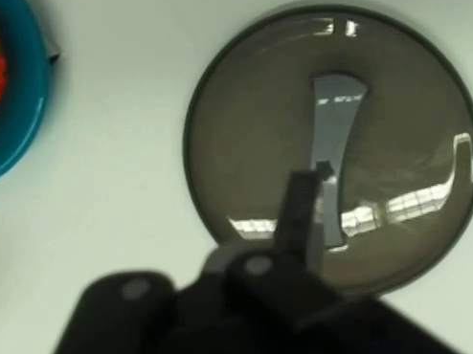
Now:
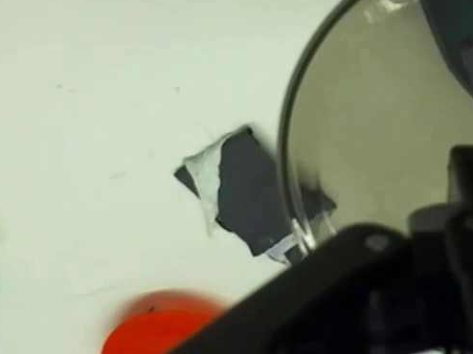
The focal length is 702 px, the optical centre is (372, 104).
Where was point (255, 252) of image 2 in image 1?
out of view
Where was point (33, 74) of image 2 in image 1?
out of view
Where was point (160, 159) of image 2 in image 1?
out of view
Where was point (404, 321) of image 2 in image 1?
on the gripper
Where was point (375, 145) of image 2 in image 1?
out of view
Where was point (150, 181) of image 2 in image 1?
out of view
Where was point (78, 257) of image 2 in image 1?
out of view
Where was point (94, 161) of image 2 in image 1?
out of view
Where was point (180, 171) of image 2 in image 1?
out of view
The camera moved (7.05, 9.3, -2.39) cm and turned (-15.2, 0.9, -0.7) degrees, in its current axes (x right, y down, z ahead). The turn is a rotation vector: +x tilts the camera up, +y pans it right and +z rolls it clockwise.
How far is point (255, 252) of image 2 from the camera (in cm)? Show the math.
In image 1: out of view, so can't triangulate
Depth by eye ≈ 37.3 cm
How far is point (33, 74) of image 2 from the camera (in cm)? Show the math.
In image 1: out of view, so can't triangulate
Depth by eye ≈ 35.0 cm
